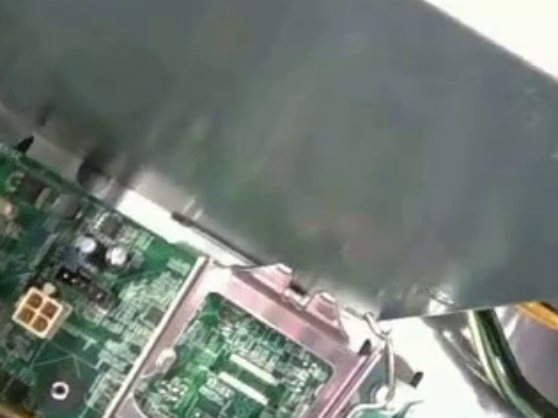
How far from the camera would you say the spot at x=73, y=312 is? Approximately 184mm.
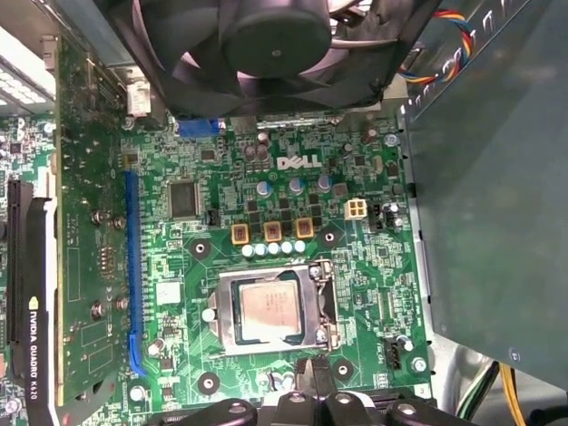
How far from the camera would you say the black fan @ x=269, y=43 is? Approximately 118mm.
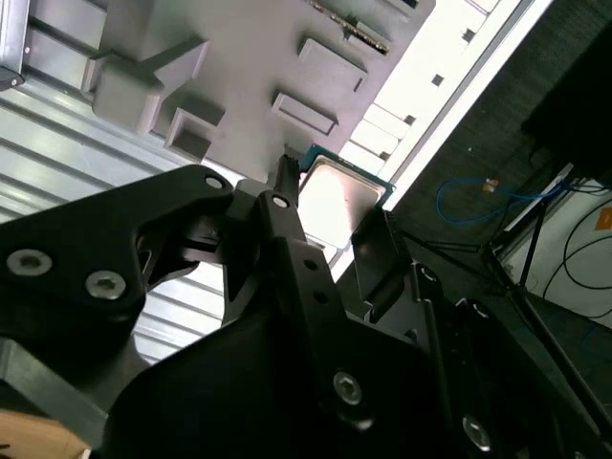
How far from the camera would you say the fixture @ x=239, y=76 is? Approximately 315mm.
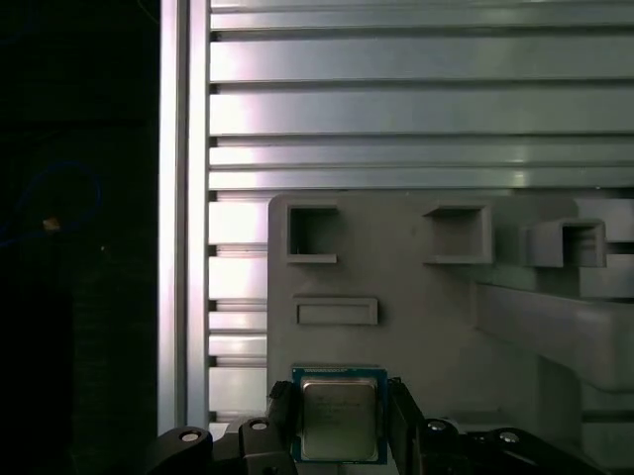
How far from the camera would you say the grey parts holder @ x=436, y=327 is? Approximately 272mm.
